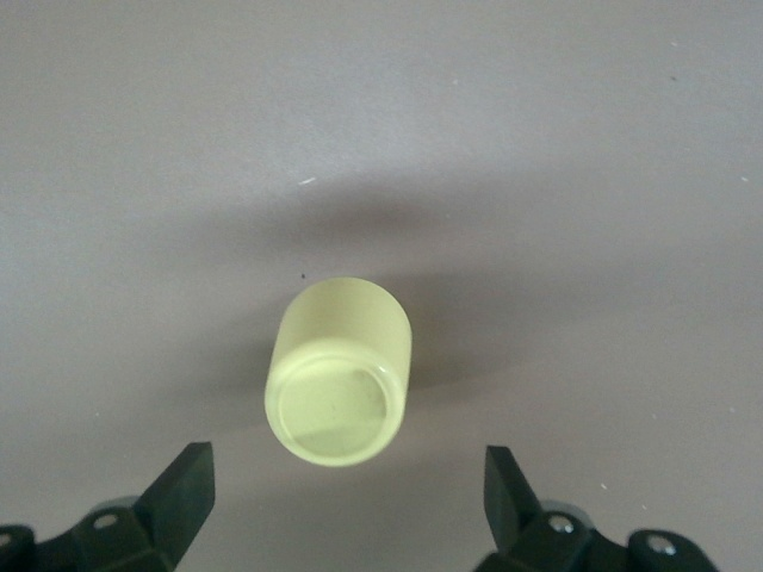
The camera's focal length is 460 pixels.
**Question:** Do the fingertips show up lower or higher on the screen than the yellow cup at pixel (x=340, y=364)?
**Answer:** Lower.

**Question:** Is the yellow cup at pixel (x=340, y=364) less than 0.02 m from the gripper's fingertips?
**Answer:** No.

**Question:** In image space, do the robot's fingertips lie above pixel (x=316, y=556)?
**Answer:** Yes.

